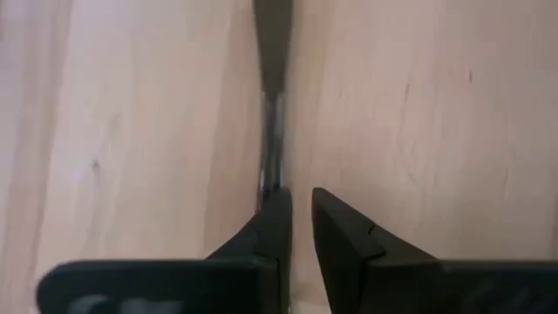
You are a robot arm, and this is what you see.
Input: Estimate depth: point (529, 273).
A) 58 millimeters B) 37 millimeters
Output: B
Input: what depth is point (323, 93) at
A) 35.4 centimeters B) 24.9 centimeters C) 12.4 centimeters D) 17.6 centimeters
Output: C
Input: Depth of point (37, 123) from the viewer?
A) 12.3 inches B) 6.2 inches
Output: B
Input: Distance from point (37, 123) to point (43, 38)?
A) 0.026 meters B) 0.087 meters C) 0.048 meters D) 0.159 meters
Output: C
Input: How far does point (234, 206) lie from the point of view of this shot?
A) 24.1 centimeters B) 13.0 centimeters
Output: B
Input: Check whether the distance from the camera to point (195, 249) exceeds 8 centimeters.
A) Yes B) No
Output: A
